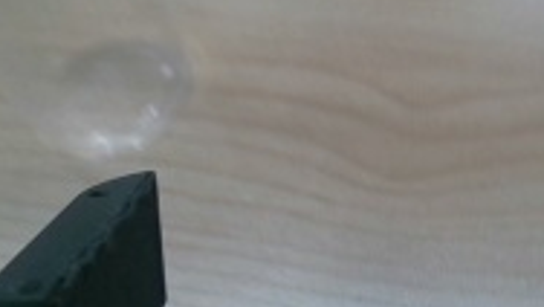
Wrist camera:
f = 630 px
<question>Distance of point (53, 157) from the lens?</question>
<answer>~19 cm</answer>
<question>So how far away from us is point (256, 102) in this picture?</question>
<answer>~19 cm</answer>
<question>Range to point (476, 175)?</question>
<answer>~16 cm</answer>
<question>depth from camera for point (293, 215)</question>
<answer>~16 cm</answer>
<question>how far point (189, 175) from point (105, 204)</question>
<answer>~9 cm</answer>
